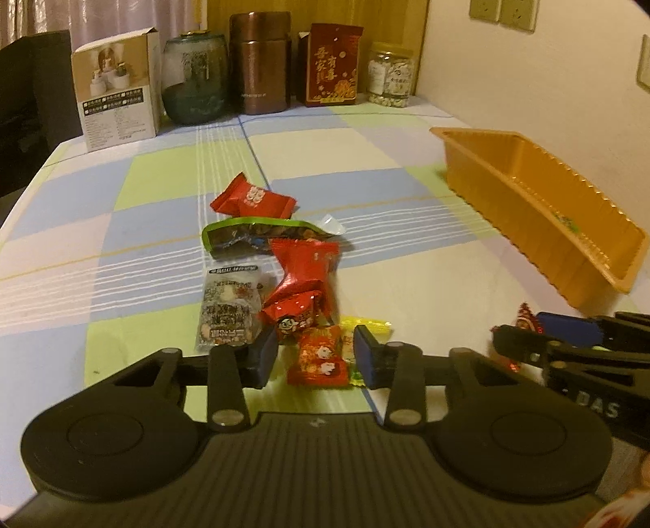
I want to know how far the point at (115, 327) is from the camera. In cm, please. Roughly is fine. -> Approximately 18 cm.
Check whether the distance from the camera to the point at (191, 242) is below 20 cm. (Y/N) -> N
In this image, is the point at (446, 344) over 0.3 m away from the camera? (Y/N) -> N
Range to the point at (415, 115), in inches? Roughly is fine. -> Depth: 22 in.
